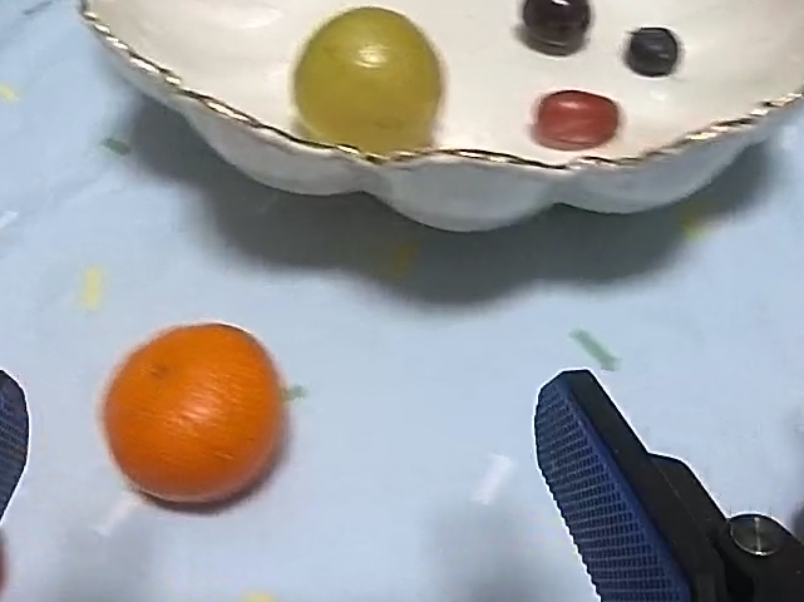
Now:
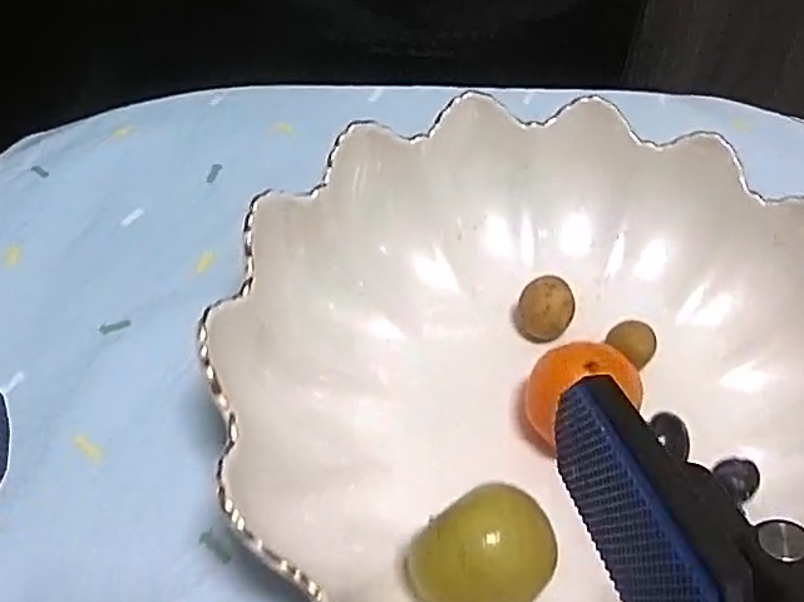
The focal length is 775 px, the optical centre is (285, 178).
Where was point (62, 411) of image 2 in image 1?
out of view
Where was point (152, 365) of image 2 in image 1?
[66, 24]
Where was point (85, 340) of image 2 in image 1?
[11, 19]
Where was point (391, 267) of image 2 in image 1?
out of view
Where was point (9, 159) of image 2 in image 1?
out of view
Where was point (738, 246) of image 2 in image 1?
out of view
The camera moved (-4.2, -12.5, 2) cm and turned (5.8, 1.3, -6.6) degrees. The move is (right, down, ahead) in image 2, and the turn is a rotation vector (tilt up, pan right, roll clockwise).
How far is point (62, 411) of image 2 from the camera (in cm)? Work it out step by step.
Match in image 1: out of view, so can't triangulate
Depth ≈ 29.7 cm
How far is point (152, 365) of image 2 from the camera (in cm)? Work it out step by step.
Match in image 1: (66, 24)
Lens distortion: too large to triangulate
Depth ≈ 31.7 cm
